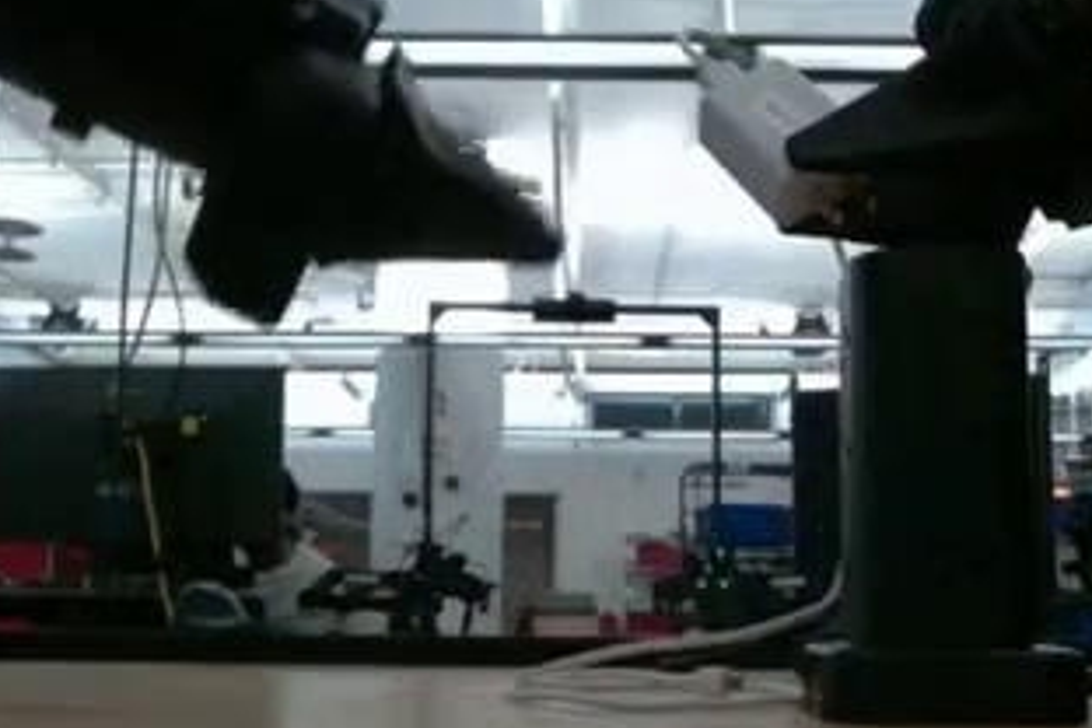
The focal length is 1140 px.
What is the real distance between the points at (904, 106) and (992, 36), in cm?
3.1
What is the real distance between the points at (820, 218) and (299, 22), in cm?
17.1
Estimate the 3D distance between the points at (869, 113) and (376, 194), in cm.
15.5
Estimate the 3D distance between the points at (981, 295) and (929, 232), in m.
0.083
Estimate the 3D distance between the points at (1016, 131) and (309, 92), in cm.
20.6
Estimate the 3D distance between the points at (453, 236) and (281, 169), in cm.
9.6
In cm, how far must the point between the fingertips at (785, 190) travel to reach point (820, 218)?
1.5
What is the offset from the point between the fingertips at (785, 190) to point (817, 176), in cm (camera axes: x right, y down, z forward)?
0.8, -0.1, -1.4
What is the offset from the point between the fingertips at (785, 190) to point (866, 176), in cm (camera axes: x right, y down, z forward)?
2.3, -0.1, -1.4
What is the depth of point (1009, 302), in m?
0.413
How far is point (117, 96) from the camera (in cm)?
31.0
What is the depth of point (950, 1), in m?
0.409
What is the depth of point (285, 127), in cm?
25.6
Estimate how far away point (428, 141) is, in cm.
32.9
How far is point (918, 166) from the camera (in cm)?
35.1
